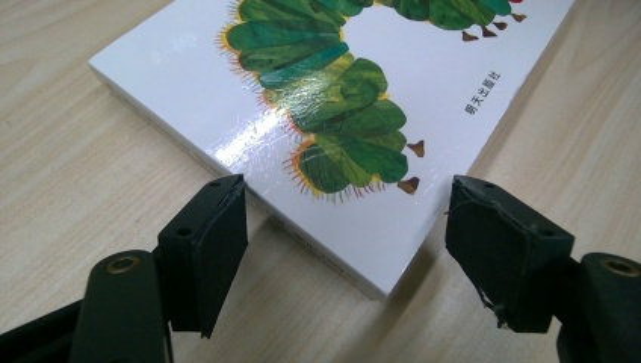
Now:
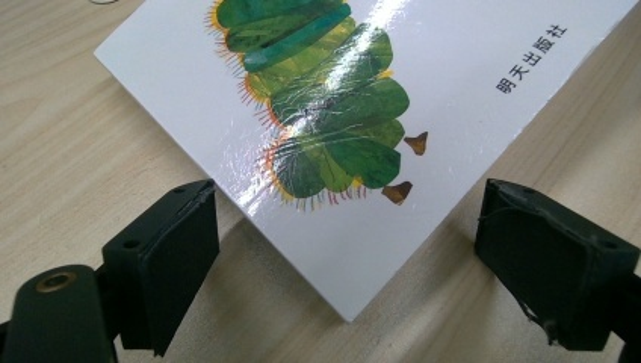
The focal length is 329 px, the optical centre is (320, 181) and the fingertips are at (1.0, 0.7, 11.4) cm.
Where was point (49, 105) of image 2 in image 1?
[44, 65]
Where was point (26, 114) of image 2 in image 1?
[22, 74]
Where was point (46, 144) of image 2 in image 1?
[47, 102]
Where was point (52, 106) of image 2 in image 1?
[47, 67]
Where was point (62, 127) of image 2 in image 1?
[61, 86]
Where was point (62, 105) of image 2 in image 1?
[58, 65]
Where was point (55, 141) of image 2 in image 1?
[55, 99]
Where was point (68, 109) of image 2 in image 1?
[65, 69]
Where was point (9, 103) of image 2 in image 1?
[3, 63]
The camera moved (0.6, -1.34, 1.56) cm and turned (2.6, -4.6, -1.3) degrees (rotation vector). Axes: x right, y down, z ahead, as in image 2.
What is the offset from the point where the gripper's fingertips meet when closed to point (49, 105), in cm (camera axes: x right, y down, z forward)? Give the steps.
In image 1: (44, 65)
Lens distortion: small
Corrected for the turn = (44, 65) rotated by (-2.6, 4.6, 1.3) degrees = (92, 82)
Parallax in x = 92 - 49 = 43 px
Pixels from centre = 92 - 320 = -228 px
Depth = (focal length * move right - pixels from centre * move ahead) / parallax = (329 * 0.6 - (-228) * 1.56) / 43 = (197.4 - (-355.68)) / 43 = 553.08 / 43 = 12.9 cm
Right of the camera: about -10.8 cm
Down from the camera: about -3.0 cm
From the fingertips = (right, down, depth) - fingertips = (-10.8, -3.0, 12.9) - (1.0, 0.7, 11.4) = (-11.8, -3.7, 1.5) cm
Between the fingers? no
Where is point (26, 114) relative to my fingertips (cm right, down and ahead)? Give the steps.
In image 1: (22, 74)
Lens distortion: small
Corrected for the turn = (22, 74) rotated by (-2.6, 4.6, 1.3) degrees = (72, 91)
Parallax in x = 72 - 26 = 46 px
Pixels from centre = 72 - 320 = -248 px
Depth = (focal length * move right - pixels from centre * move ahead) / parallax = (329 * 0.6 - (-248) * 1.56) / 46 = (197.4 - (-386.88)) / 46 = 584.28 / 46 = 12.7 cm
Right of the camera: about -11.5 cm
Down from the camera: about -2.6 cm
From the fingertips = (right, down, depth) - fingertips = (-11.5, -2.6, 12.7) - (1.0, 0.7, 11.4) = (-12.5, -3.3, 1.3) cm
Between the fingers? no
